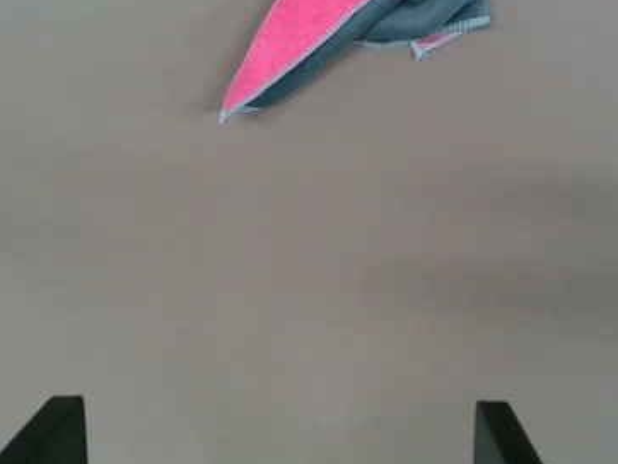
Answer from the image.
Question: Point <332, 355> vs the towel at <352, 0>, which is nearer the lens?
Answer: the towel at <352, 0>

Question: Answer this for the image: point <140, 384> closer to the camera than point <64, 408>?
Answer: no

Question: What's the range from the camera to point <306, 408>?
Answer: approximately 26.2 inches

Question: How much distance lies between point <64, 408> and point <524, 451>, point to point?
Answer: approximately 3.7 inches

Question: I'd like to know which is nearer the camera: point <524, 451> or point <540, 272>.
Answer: point <524, 451>

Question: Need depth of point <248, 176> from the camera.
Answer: approximately 23.0 inches

